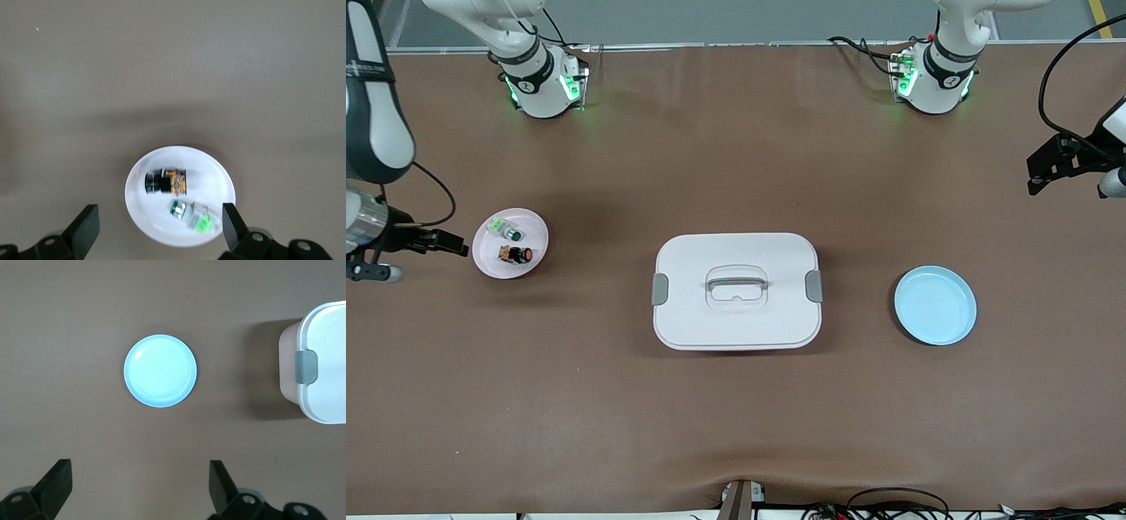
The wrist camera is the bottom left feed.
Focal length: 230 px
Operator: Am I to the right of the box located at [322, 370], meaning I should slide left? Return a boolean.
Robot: false
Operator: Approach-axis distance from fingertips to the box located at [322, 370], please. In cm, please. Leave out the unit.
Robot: 29.0
